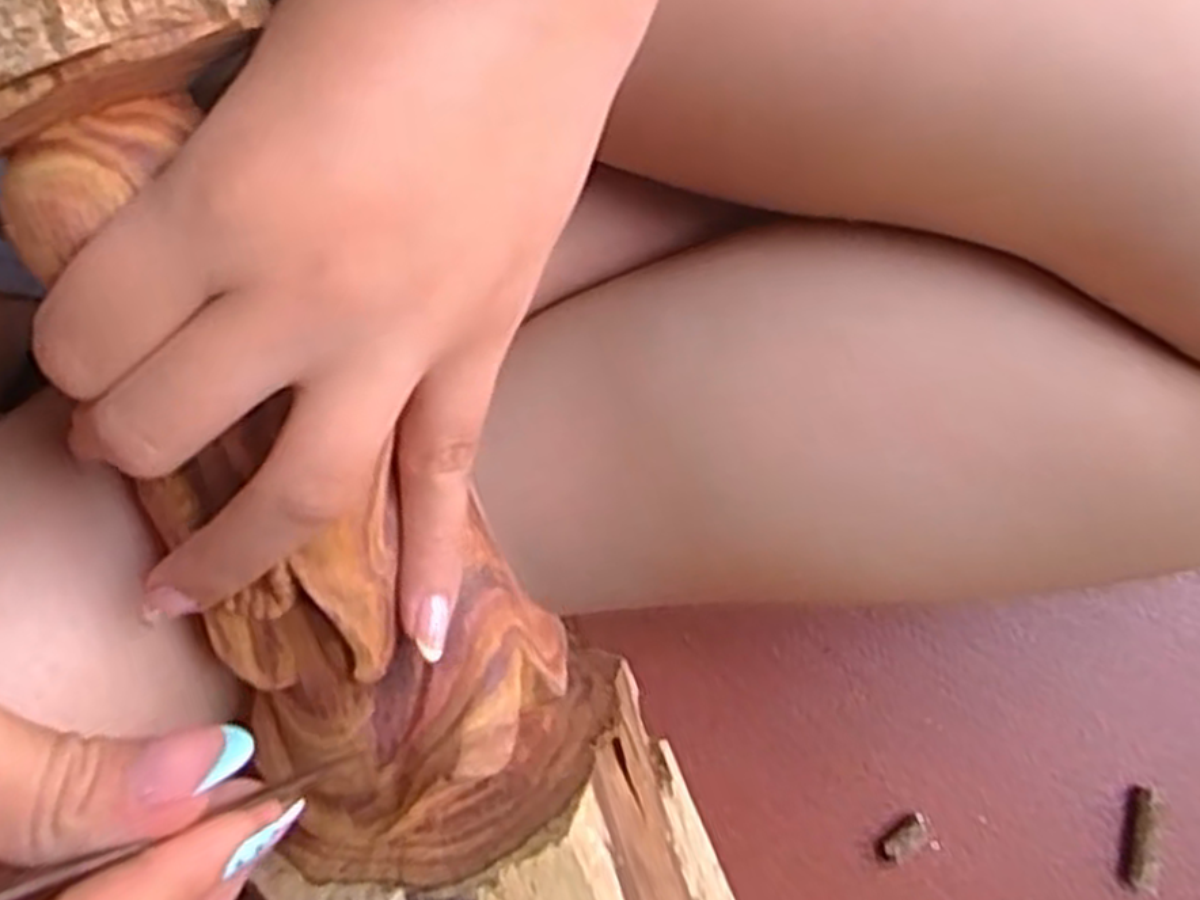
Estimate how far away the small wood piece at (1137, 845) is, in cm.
34.5
